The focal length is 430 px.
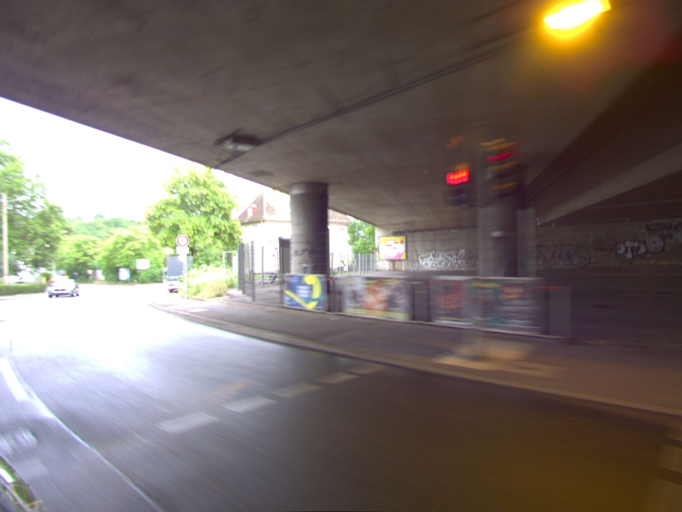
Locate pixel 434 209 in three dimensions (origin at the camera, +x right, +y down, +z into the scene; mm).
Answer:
(6159, -2951, 28039)

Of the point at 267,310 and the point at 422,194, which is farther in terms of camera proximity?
the point at 422,194

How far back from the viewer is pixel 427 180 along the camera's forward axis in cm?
1682

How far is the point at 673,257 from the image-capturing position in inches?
1267

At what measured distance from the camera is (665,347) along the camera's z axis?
6239mm

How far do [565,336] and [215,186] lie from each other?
4555cm

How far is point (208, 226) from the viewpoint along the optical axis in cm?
4544

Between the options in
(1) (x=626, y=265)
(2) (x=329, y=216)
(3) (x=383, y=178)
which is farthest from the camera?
(1) (x=626, y=265)

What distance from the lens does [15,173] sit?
44.1 meters

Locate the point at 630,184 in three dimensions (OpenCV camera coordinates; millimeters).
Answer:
(13399, -3190, 19854)

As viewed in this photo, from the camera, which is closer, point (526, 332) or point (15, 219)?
point (526, 332)

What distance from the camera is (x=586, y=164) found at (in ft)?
64.3

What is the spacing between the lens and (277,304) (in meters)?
14.0

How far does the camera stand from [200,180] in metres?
46.3

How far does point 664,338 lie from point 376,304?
5.11 meters

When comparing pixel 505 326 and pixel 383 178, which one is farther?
pixel 383 178

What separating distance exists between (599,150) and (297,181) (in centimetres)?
1214

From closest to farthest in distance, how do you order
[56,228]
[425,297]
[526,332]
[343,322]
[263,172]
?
[526,332]
[425,297]
[343,322]
[263,172]
[56,228]

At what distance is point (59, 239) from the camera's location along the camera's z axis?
4725cm

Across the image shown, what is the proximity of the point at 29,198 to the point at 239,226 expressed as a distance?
2265cm

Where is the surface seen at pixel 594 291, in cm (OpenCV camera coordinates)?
(1031, 140, 1743)

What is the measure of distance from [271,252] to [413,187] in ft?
38.2

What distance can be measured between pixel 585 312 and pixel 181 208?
44.4 meters
